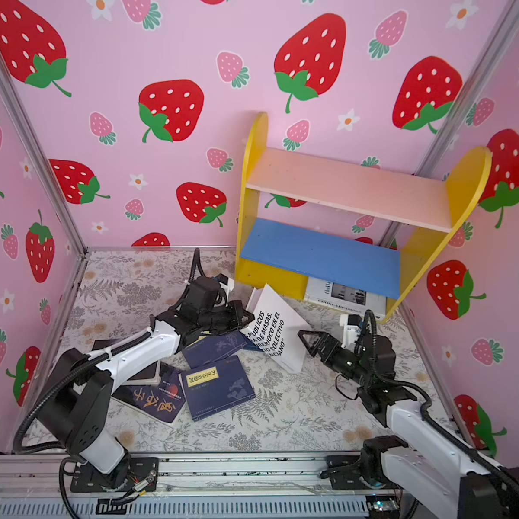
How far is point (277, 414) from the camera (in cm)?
84.7
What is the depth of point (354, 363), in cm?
73.1
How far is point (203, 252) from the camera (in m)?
1.241
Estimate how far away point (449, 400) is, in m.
0.919
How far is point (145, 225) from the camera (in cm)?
119.4
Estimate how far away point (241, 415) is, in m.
0.845
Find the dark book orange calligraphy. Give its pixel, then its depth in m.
(167, 399), 0.857 m
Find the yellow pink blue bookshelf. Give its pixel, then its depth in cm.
(278, 255), 103.8 cm
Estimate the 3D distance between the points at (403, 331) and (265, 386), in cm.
49.3
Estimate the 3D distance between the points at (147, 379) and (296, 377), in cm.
42.2
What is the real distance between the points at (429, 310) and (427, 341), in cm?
13.8
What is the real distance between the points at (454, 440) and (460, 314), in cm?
50.9
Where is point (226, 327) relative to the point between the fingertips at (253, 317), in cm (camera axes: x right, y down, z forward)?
-7.3, 1.5, -8.0
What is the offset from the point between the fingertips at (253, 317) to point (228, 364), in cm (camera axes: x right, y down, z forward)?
-6.1, 14.9, 9.2
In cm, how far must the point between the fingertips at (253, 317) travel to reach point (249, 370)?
19.2
